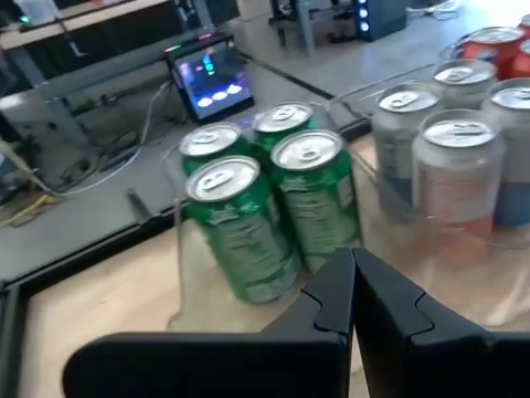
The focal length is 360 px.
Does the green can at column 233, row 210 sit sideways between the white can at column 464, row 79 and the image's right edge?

No

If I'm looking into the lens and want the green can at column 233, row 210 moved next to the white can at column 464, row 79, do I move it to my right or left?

Left

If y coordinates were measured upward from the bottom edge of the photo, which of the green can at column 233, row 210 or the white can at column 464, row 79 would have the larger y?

The white can

